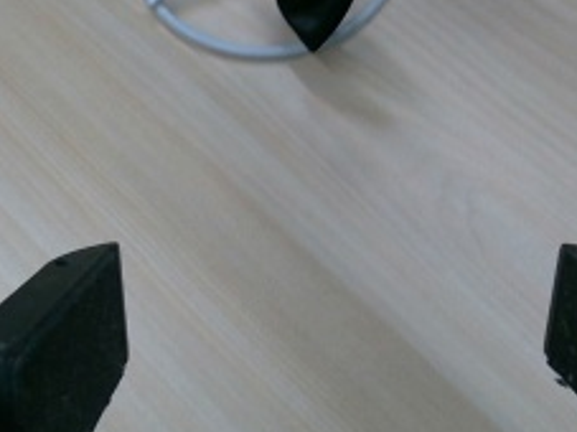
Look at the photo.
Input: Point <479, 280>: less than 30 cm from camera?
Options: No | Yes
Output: Yes
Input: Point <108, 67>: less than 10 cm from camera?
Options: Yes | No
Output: No
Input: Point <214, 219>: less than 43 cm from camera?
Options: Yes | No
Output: Yes
